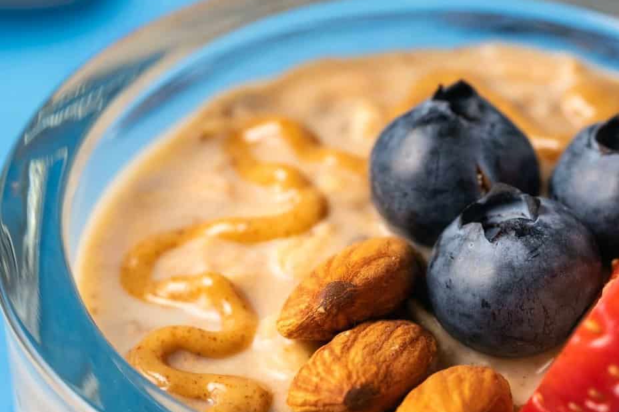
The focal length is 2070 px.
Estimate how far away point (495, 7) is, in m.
0.260
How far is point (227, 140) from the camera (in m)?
0.254
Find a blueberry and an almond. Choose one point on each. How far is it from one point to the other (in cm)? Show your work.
Blueberry: pixel (513, 273), depth ≈ 20.6 cm
Almond: pixel (363, 373), depth ≈ 20.1 cm
Offset across the image ≈ 1.8 cm
Depth offset = 20.6 − 20.1 = 0.5 cm
Total distance = √(offset across the image² + depth offset²) = √(1.8² + 0.5²) = 1.9 cm
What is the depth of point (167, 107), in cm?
25.3
